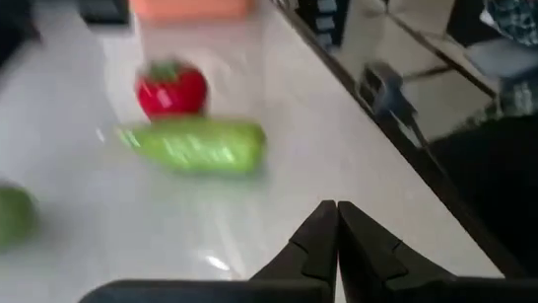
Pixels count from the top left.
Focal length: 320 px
What's the along-axis gap between the gripper tips and the cucumber at (195,144) in centimetres? -> 16.8
Gripper-to-red tomato alignment offset, please. Give it in centimetres. -> left by 14.0 and up by 1.7
Operator question: is the cucumber at (195,144) on the right of the gripper? Yes or no? -> No.
